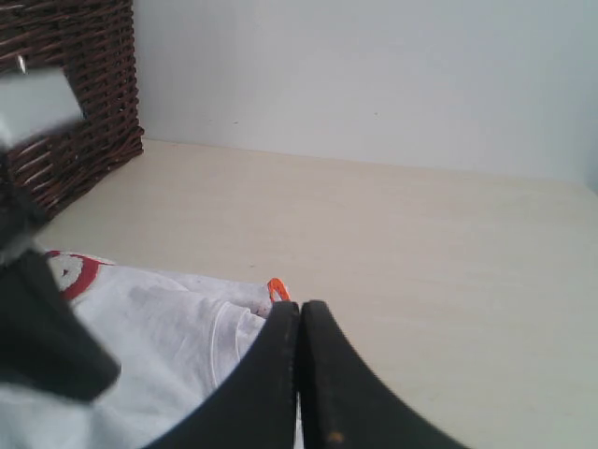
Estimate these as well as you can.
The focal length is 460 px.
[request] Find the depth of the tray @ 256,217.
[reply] Tray not found.
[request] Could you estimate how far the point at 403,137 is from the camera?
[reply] 703 mm.
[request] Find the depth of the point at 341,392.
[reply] 76 mm.
